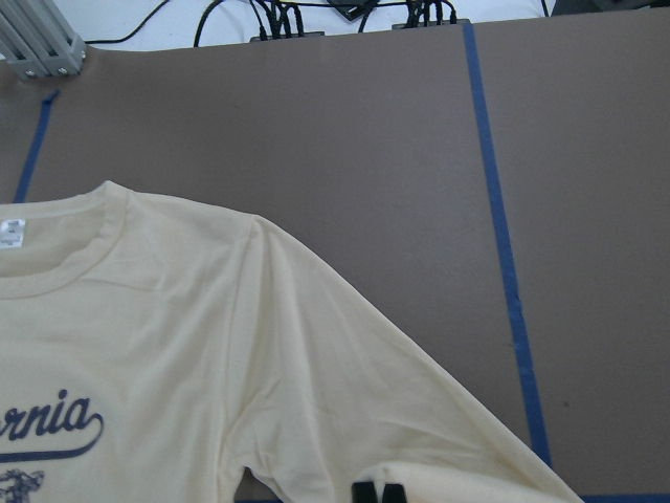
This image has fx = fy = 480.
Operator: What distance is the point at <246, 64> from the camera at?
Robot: about 46 centimeters
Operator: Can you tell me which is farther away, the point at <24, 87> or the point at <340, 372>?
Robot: the point at <24, 87>
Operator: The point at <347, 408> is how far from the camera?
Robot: about 32 centimeters
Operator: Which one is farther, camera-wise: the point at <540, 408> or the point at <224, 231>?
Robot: the point at <224, 231>
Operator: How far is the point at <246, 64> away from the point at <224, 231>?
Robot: about 18 centimeters
